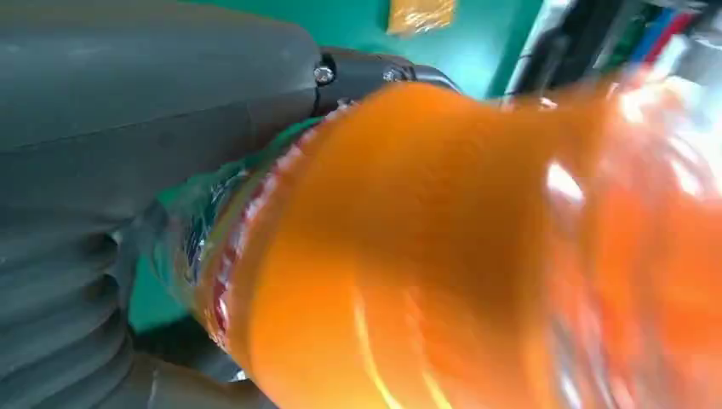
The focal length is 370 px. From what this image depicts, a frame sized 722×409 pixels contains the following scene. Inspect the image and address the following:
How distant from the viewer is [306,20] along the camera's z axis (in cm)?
31.3
